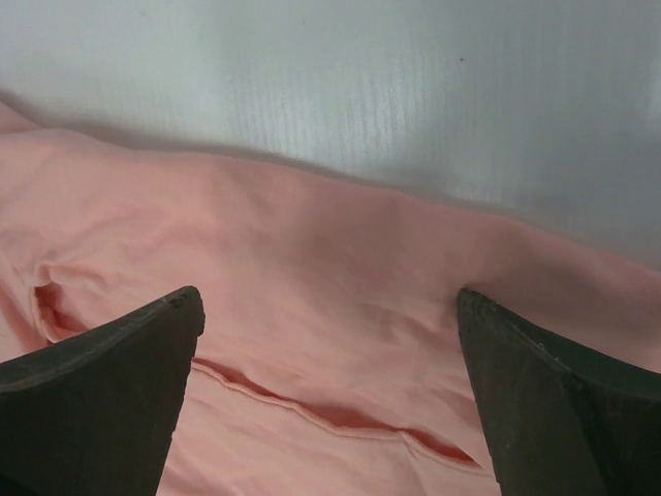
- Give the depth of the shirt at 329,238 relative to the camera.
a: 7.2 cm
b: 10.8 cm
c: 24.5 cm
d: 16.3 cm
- d
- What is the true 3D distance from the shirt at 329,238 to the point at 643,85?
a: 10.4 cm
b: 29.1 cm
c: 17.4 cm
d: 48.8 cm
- a
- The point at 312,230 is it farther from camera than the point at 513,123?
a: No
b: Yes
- b
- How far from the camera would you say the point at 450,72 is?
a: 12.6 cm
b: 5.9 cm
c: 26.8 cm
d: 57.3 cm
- a
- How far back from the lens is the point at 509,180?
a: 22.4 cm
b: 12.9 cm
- b
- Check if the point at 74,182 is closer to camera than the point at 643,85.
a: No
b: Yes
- a
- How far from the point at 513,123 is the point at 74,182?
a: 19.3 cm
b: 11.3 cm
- a
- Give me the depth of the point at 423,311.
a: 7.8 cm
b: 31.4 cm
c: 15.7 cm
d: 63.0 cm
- c
